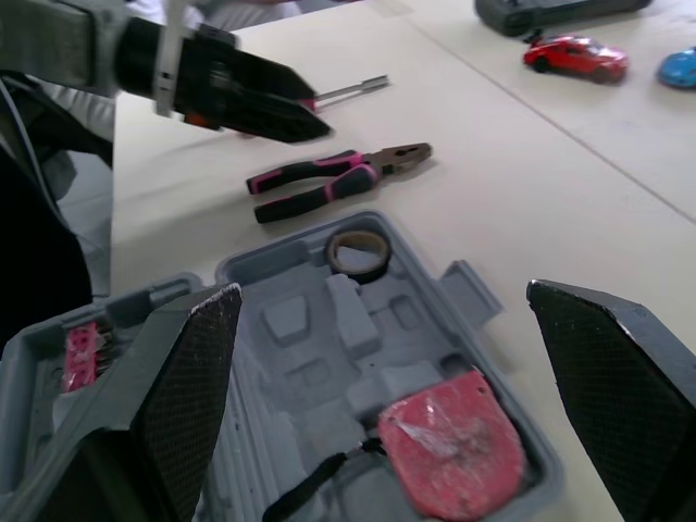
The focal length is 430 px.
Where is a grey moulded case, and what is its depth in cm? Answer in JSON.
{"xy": [332, 348], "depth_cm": 24.2}
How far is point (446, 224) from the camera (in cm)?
30.1
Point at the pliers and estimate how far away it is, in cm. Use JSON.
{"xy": [356, 171], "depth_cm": 33.6}
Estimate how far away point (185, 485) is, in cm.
6.8
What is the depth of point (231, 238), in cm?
32.1
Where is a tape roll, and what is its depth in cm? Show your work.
Position in the image: (371, 241)
Edges: (328, 242), (387, 265)
Apparent size = √((387 - 328)² + (265 - 242)²) = 63 px
True size ≈ 4.4 cm
Depth = focal length × true size / apparent size = 430 × 4.4 / 63 = 30.0 cm
